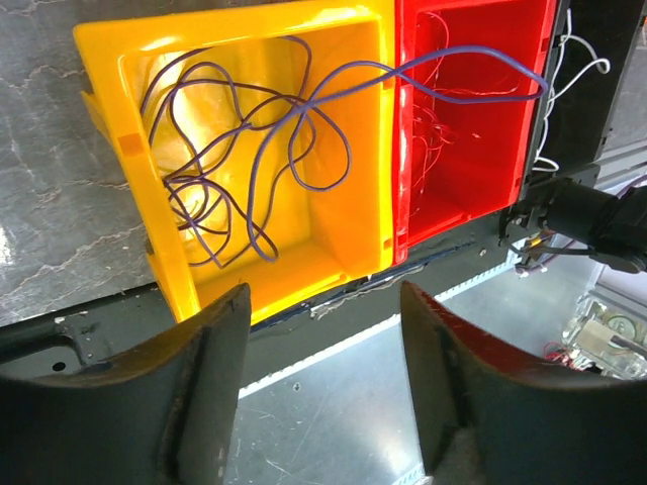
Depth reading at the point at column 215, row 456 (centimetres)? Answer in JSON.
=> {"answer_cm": 10}
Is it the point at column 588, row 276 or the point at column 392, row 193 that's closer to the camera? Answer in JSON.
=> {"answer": "point at column 392, row 193"}
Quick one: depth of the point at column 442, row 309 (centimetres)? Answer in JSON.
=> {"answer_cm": 12}
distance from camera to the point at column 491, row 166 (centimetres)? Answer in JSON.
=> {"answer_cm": 28}
